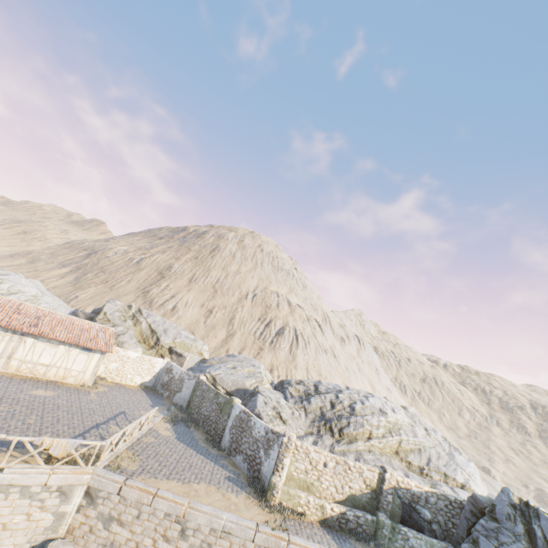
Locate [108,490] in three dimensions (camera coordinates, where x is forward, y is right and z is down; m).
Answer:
(11.52, -6.96, 9.09)

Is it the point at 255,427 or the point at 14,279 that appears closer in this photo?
the point at 255,427

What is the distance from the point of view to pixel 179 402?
25672mm

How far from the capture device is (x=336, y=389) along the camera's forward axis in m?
28.3

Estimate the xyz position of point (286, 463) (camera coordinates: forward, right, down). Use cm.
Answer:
(1514, 69, 1048)

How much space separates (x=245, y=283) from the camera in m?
74.1

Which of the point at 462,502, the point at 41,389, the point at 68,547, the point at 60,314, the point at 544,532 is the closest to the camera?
the point at 68,547

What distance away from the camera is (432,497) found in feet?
51.0

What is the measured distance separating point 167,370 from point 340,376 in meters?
41.1

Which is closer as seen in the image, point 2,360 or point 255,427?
point 255,427

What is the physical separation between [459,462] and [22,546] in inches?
1071

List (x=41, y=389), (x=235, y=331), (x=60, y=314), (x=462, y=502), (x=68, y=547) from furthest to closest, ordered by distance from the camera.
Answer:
(x=235, y=331) > (x=60, y=314) > (x=41, y=389) > (x=462, y=502) > (x=68, y=547)

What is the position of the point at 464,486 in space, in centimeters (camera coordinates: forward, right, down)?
(1912, 1330, 1485)

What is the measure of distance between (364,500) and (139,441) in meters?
13.2

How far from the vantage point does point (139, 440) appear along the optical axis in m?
16.1

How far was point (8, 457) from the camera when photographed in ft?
35.8

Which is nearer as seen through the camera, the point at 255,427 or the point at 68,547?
the point at 68,547

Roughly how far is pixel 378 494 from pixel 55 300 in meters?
41.4

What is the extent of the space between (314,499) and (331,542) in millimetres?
1819

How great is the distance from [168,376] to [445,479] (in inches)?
979

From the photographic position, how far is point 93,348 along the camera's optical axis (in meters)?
22.4

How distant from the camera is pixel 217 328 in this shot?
5481 cm

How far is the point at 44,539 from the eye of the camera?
10.7 m
